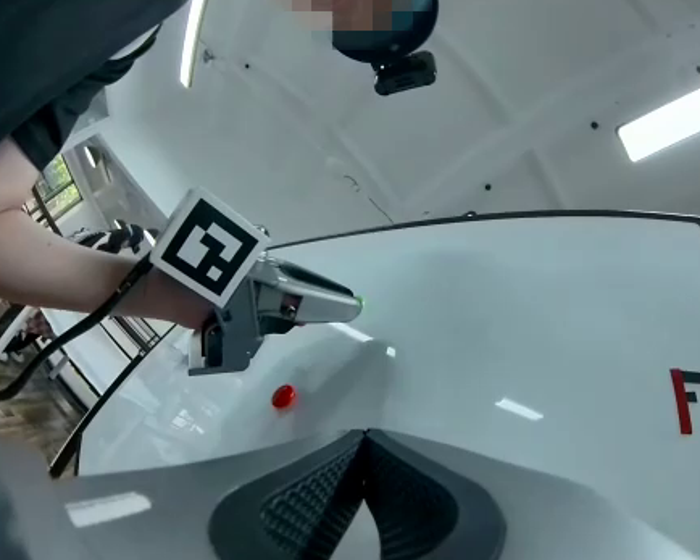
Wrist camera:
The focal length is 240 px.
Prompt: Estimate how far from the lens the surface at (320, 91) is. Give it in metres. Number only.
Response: 2.2

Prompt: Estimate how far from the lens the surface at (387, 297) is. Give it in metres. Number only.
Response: 0.3

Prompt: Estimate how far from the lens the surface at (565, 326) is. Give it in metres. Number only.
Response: 0.2

